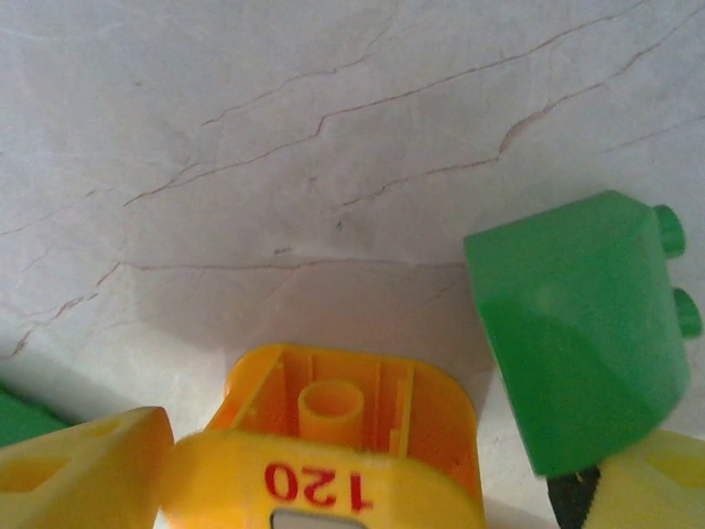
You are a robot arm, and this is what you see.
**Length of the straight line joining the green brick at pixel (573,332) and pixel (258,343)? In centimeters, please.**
about 7.0 centimeters

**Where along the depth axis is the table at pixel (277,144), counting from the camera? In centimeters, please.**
about 8.8 centimeters

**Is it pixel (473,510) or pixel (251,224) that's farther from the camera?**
pixel (251,224)

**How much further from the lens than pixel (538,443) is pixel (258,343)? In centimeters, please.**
about 4.0 centimeters

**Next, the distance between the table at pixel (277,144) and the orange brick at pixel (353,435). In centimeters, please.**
about 6.0 centimeters

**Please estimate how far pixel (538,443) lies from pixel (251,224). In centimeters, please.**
about 6.8 centimeters

